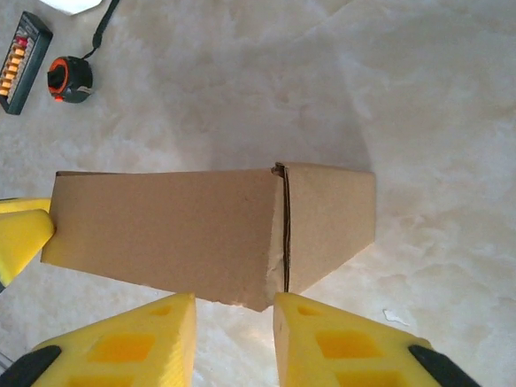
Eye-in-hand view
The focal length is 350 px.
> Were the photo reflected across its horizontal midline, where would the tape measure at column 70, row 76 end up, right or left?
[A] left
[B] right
[A]
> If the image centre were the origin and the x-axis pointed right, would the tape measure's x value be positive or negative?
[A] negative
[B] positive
[A]
